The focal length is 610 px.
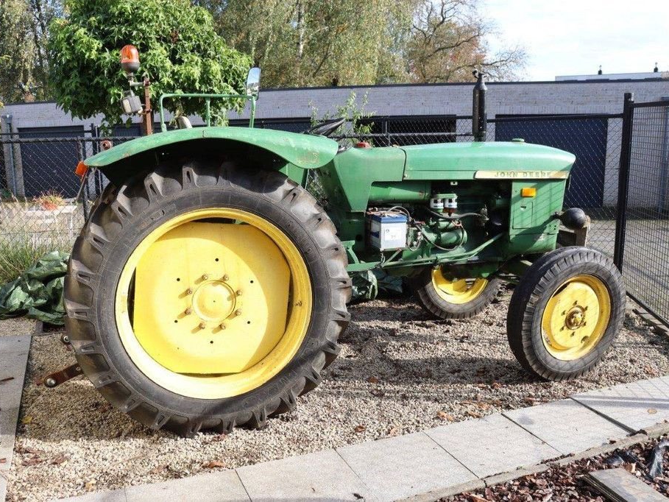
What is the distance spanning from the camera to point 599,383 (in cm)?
359

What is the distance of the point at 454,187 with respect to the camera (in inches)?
156

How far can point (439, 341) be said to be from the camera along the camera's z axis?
434 centimetres

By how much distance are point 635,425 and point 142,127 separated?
11.6ft

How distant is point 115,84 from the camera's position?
8.78 m

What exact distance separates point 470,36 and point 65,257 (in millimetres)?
26422

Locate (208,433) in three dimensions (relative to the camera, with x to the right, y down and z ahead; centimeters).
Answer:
(-60, 88, 292)

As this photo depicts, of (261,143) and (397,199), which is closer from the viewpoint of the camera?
(261,143)

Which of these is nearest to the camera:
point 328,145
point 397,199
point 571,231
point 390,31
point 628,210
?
point 328,145

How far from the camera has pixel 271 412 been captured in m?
2.97

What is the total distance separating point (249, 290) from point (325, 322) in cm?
42

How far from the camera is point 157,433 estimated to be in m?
2.94

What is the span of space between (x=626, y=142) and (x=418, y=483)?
3.87 metres

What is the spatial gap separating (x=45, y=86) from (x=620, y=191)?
81.9 ft

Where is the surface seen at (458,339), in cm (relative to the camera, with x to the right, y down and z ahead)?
(88, 63, 437)

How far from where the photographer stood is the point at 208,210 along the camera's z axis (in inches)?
110

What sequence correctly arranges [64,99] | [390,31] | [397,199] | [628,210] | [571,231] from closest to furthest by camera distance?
[397,199] → [571,231] → [628,210] → [64,99] → [390,31]

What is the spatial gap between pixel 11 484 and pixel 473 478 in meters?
1.93

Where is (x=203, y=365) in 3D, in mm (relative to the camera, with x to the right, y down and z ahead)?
(-650, 568, 3024)

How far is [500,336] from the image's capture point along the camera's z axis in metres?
4.46

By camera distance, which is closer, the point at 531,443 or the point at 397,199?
the point at 531,443

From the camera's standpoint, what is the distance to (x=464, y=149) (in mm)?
3867

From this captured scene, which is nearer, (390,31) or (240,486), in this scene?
(240,486)
